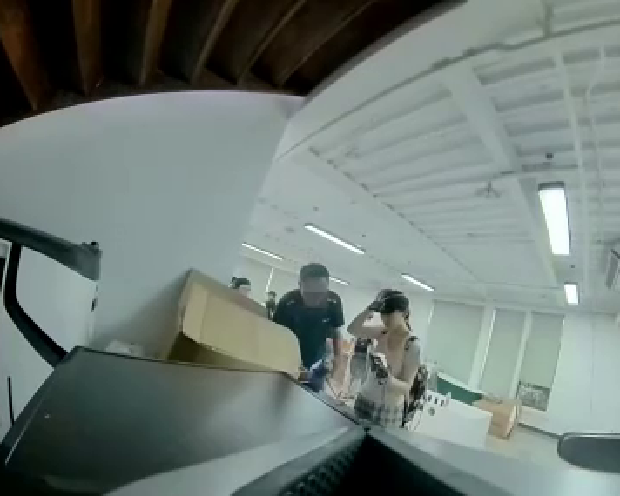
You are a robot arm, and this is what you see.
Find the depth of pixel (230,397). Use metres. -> I'd estimate 0.478 m.
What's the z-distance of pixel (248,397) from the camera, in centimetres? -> I'd say 49.9 cm.
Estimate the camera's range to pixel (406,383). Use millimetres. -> 1255 mm or so.
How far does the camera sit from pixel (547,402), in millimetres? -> I'd say 2974 mm.
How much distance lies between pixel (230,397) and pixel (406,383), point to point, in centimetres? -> Somewhere around 114.0 cm.
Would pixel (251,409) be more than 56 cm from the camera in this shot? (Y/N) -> N
